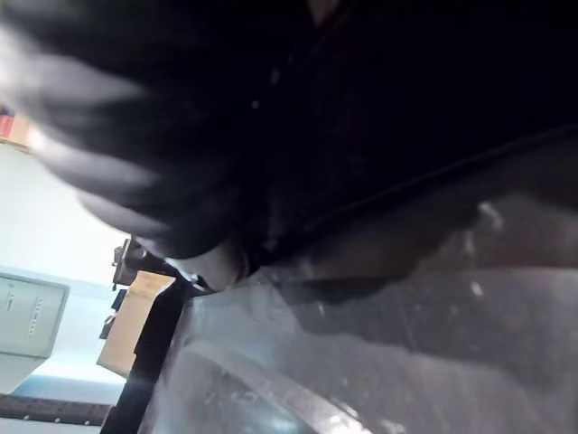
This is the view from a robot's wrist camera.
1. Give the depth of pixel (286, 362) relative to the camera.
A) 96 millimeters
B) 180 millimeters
A) 96 millimeters
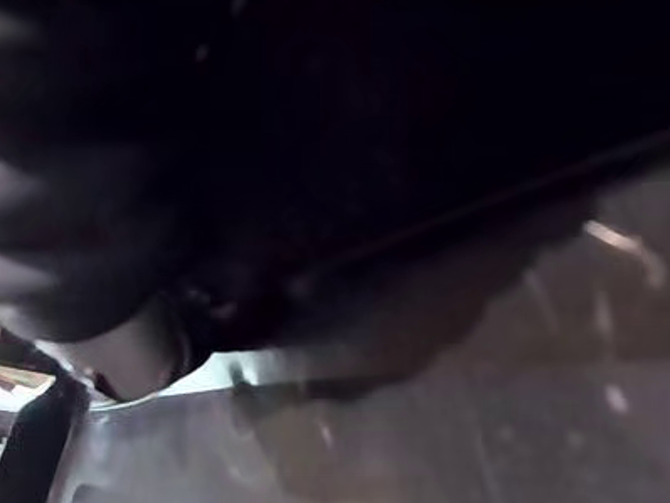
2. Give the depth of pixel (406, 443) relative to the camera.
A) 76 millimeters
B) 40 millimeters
A) 76 millimeters
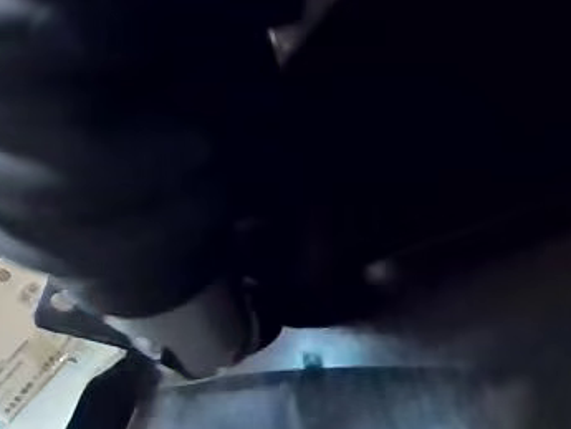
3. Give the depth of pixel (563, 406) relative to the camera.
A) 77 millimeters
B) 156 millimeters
A) 77 millimeters
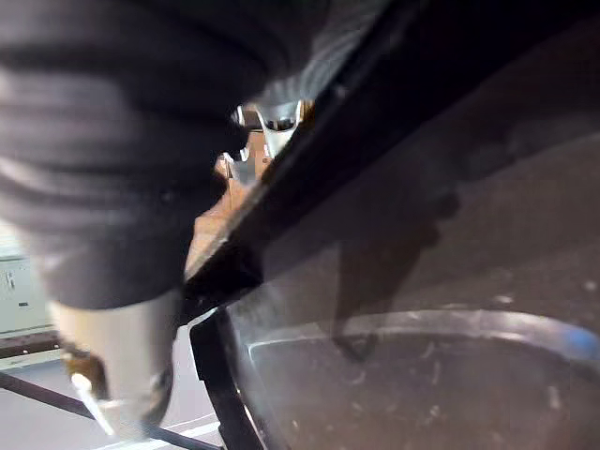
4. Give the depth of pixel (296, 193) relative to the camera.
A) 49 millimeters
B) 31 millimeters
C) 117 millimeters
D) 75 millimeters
C) 117 millimeters
